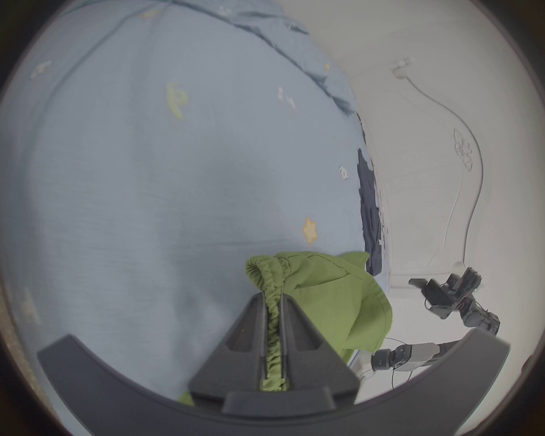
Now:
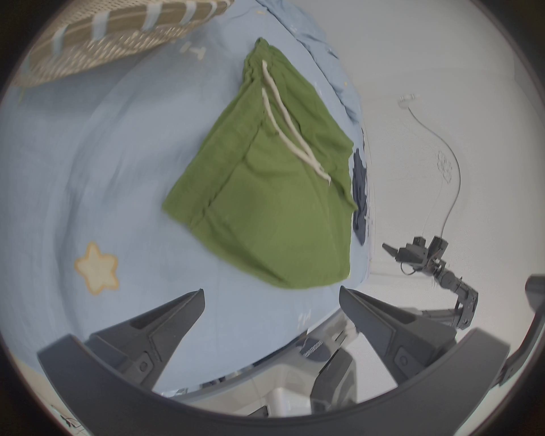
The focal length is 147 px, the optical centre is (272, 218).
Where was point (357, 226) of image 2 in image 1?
[372, 268]
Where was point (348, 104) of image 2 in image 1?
[336, 93]
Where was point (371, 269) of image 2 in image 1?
[390, 282]
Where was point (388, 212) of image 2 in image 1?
[405, 216]
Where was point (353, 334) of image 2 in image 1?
[370, 373]
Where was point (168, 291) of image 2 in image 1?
out of view
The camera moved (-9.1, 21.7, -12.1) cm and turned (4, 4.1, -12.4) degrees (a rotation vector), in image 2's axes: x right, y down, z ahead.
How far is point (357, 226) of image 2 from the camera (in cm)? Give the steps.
In image 1: (372, 268)
Lens distortion: too large to triangulate
Estimated depth ≈ 52.7 cm
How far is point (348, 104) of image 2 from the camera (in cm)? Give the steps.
In image 1: (336, 93)
Lens distortion: too large to triangulate
Estimated depth ≈ 60.1 cm
